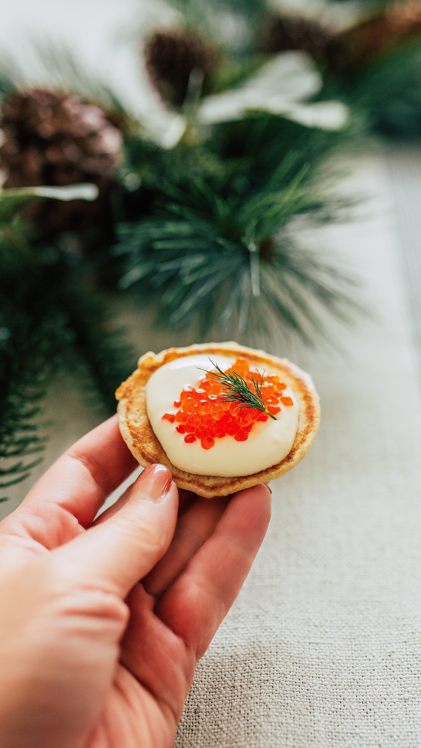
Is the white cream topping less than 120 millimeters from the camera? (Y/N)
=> N
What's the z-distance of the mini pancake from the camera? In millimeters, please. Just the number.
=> 175
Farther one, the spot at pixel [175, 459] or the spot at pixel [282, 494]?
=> spot at pixel [282, 494]
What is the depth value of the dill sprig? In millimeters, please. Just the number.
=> 171
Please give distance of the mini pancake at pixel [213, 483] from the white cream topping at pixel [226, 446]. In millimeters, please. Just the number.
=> 14
